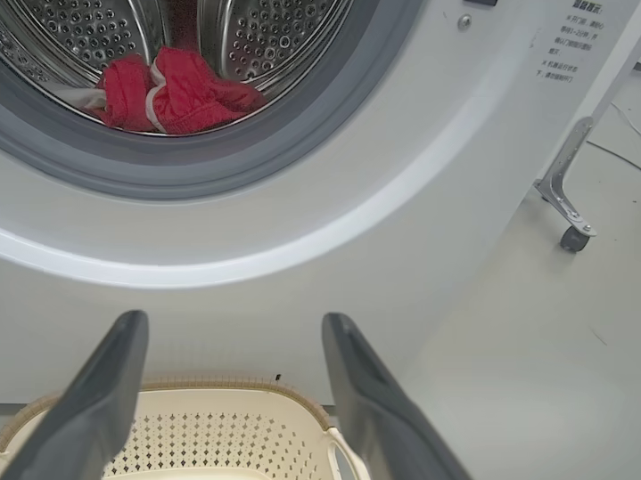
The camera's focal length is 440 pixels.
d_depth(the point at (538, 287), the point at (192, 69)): 53.6 centimeters.
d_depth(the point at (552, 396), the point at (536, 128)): 34.5 centimeters.
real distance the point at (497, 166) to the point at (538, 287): 61.8 centimeters.
